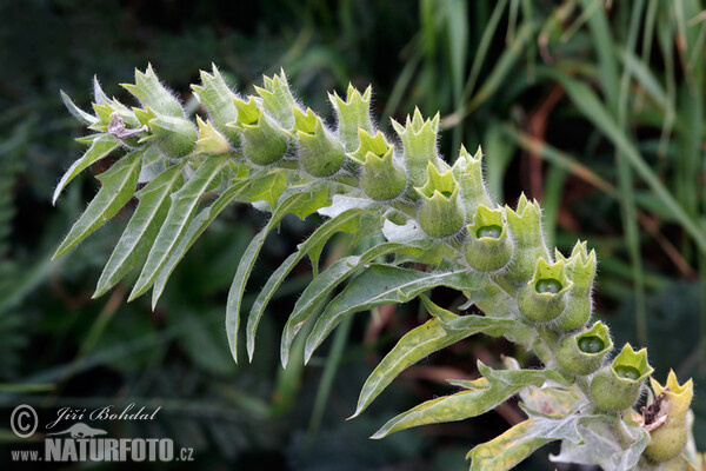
Input: Is the toothed leaf at 385,293 less than 20 centimeters out from the lens?
Output: No.
Input: For this image, determine the depth of the point at 280,99.
Output: 25.7 centimeters.
Input: In three-dimensional space, how far apart are the pointed green sepal at 579,289 and the green lobed leaf at 470,398?
Output: 3.9 centimeters.
